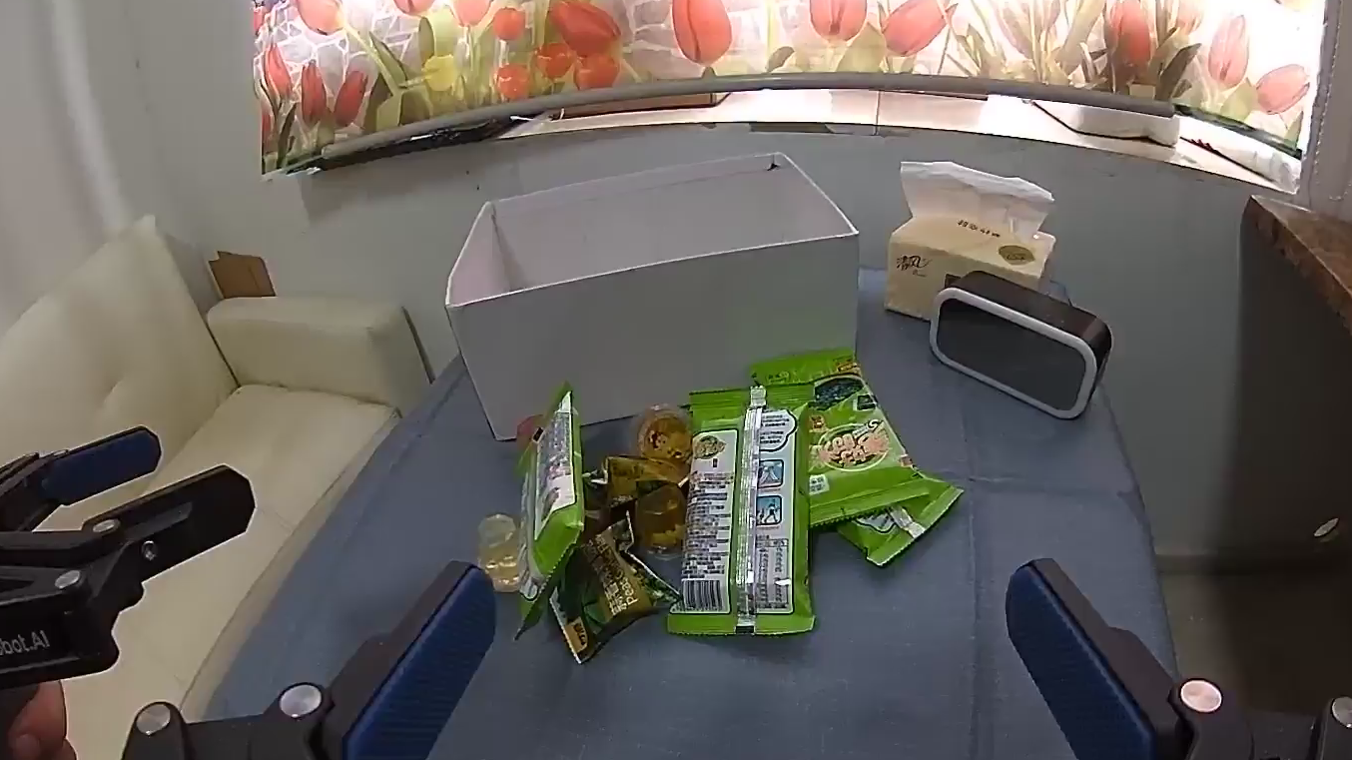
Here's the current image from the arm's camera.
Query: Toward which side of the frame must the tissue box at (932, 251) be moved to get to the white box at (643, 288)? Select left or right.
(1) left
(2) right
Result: 1
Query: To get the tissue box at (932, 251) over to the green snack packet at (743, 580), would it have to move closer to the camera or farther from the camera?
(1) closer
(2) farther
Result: 1
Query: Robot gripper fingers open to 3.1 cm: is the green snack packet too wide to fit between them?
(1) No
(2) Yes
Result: 2
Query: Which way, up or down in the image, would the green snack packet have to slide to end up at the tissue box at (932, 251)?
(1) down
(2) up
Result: 2
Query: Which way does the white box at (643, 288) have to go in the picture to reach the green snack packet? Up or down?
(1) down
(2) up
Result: 1
